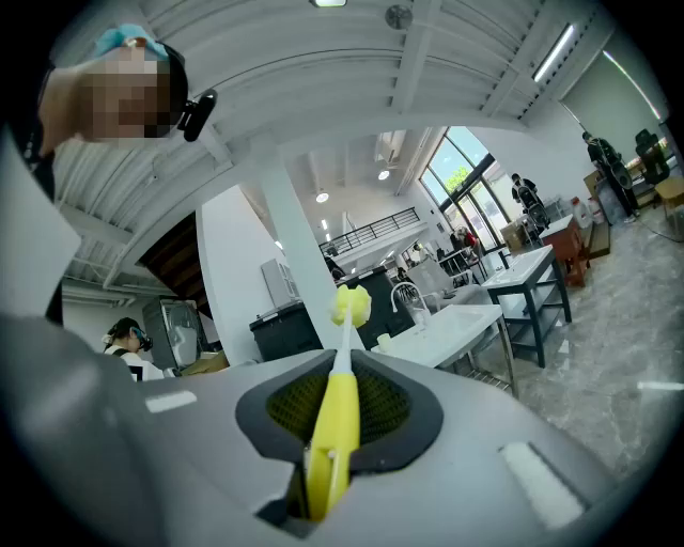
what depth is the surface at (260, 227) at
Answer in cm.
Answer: 306.6cm
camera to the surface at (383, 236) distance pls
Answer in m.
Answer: 6.664m
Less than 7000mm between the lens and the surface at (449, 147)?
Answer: yes
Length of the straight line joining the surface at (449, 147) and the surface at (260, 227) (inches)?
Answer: 247.1in
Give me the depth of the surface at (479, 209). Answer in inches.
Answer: 165.8in
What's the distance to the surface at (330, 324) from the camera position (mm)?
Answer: 888mm
